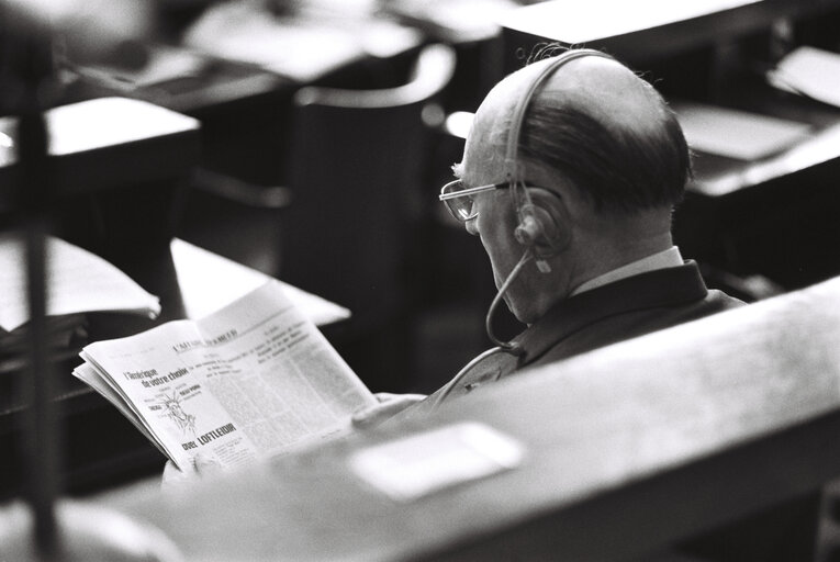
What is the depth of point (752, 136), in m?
5.608
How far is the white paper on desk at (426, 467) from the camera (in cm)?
148.0
